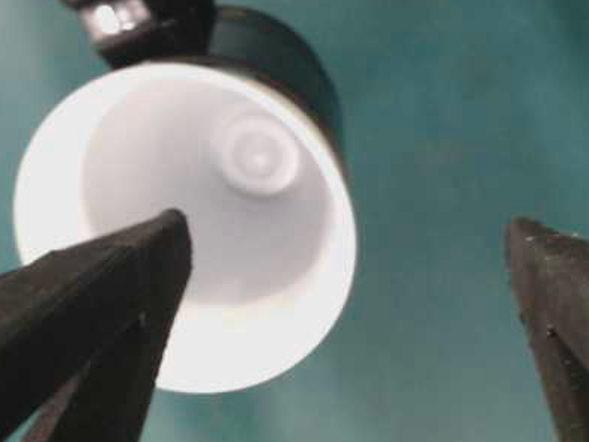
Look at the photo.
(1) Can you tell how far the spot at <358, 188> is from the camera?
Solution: Around 35.5 centimeters.
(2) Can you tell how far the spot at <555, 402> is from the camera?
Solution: Around 13.1 centimeters.
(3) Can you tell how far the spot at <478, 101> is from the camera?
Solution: Around 34.8 centimeters.
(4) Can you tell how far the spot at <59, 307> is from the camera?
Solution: Around 10.9 centimeters.
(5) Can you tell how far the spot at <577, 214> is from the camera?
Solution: Around 34.3 centimeters.
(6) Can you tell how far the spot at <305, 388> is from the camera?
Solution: Around 35.9 centimeters.
